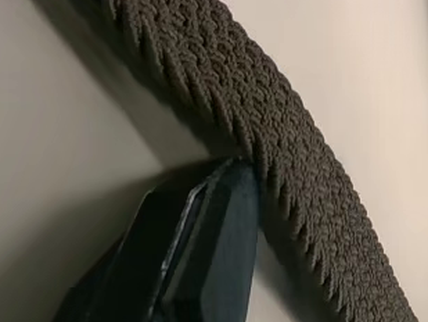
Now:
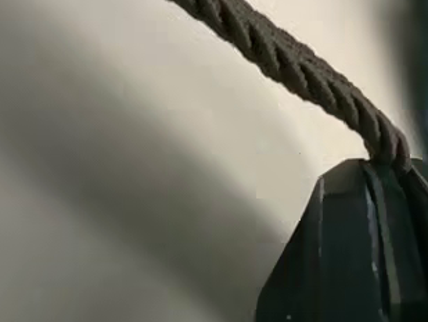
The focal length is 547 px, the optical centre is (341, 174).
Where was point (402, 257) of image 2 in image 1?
on the gripper
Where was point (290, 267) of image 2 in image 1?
on the gripper
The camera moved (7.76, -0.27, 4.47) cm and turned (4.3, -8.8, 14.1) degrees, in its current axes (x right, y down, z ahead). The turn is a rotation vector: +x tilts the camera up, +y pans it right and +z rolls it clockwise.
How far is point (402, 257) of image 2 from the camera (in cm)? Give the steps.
Same point in image 1: it moves with the camera, so can't triangulate
Depth by eye ≈ 6.7 cm
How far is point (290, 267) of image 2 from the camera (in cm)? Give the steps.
Same point in image 1: it moves with the camera, so can't triangulate
Depth by eye ≈ 6.7 cm
